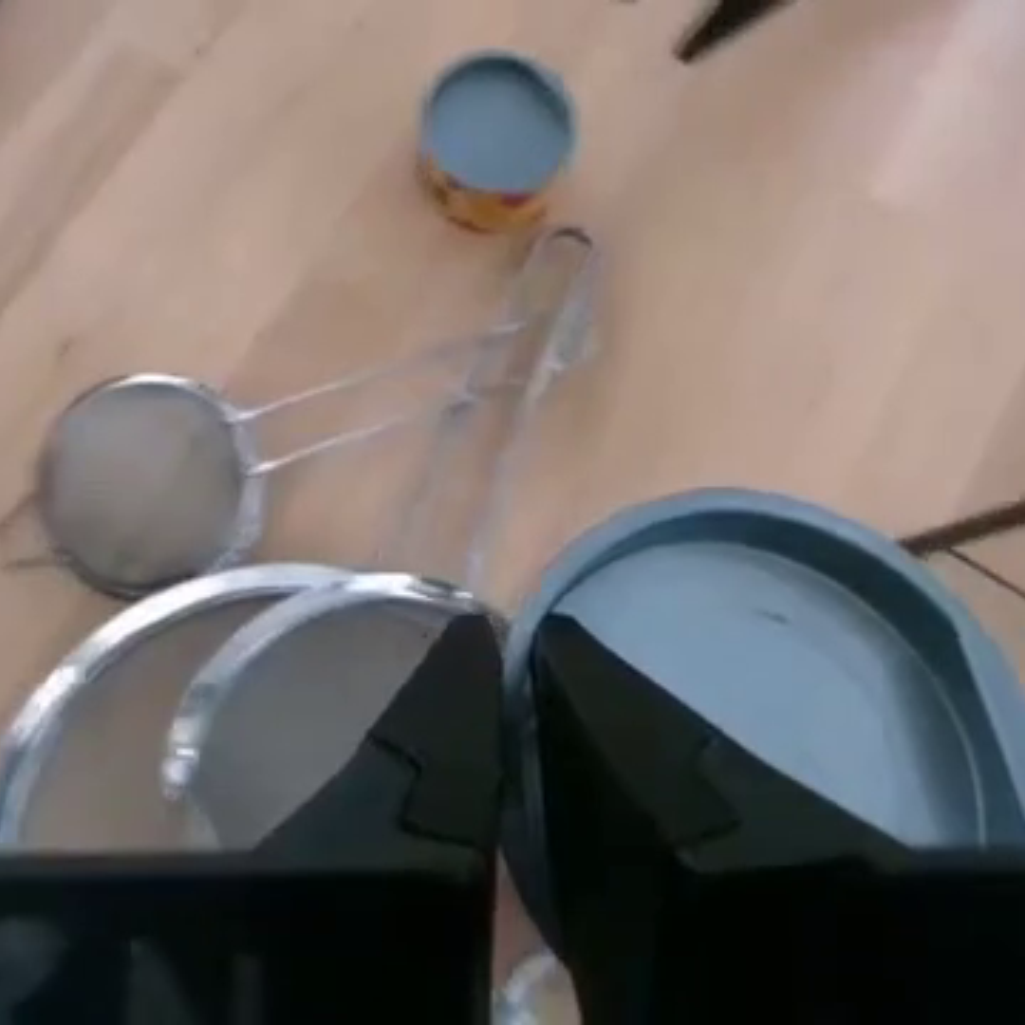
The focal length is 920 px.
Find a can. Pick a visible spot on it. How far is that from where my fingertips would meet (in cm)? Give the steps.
Where the fingertips would meet: at (516, 667), depth ≈ 10.9 cm
Can: at (499, 132), depth ≈ 37.1 cm
Ahead = object depth - fingertip depth = 37.1 - 10.9 = 26.2 cm
Right of the fingertips ≈ 1.9 cm
Down from the fingertips ≈ -17.1 cm
Total distance = √(ahead² + right² + down²) = √(26.2² + 1.9² + (-17.1)²) = 31.3 cm
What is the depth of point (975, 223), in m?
0.41
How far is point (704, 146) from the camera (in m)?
0.41
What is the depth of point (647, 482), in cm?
37.5
